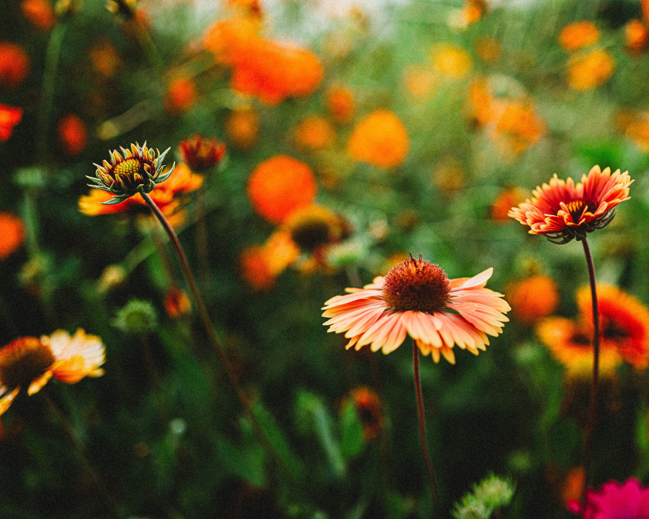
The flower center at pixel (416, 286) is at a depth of 17.5 cm.
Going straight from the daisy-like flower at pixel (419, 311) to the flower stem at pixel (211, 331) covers 8.2 cm.
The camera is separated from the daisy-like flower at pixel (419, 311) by 16.7 cm.
